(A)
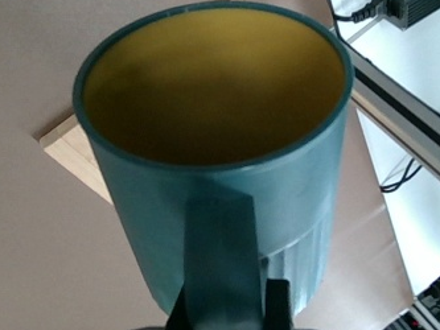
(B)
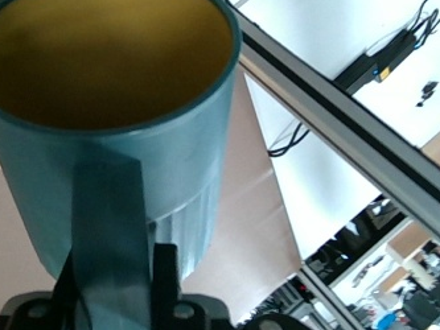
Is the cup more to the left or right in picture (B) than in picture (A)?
left
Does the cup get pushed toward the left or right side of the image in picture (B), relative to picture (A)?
left
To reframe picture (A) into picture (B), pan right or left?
right
